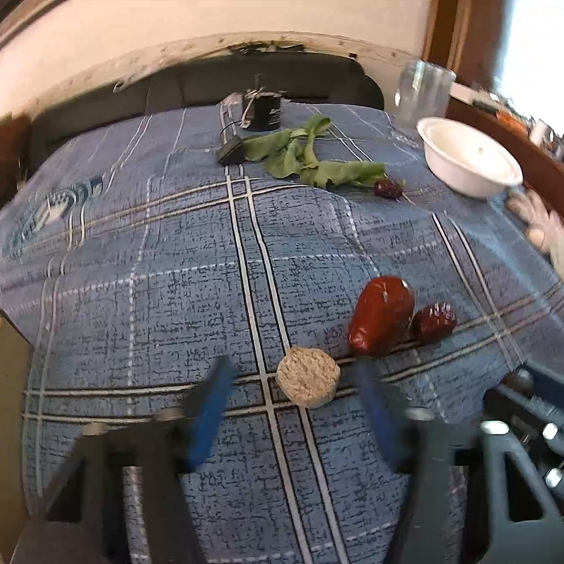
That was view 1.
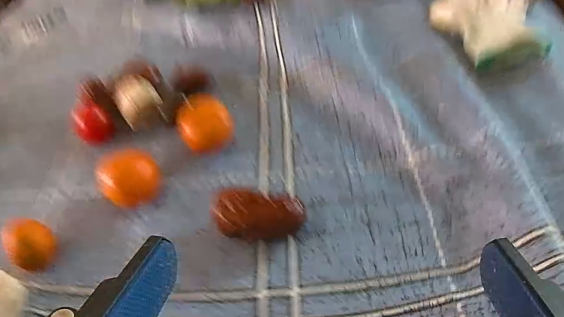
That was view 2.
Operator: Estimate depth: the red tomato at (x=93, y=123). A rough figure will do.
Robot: around 22 centimetres
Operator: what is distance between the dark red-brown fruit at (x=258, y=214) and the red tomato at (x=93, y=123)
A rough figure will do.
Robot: around 14 centimetres
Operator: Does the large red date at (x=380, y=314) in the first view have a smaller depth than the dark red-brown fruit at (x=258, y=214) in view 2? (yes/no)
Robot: yes
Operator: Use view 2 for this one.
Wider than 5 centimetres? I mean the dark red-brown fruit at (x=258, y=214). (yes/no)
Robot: no
